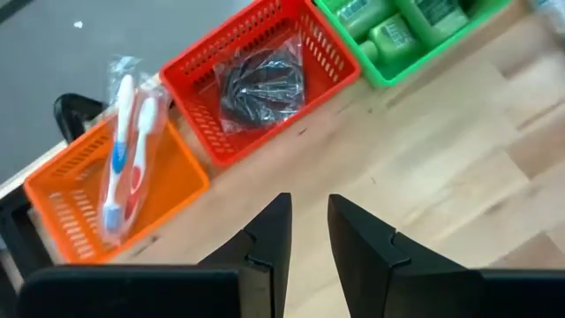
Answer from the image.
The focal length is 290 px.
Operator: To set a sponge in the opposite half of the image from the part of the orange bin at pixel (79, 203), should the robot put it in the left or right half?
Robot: right
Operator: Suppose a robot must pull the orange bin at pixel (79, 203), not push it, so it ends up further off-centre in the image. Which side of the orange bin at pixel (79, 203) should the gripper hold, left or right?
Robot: left
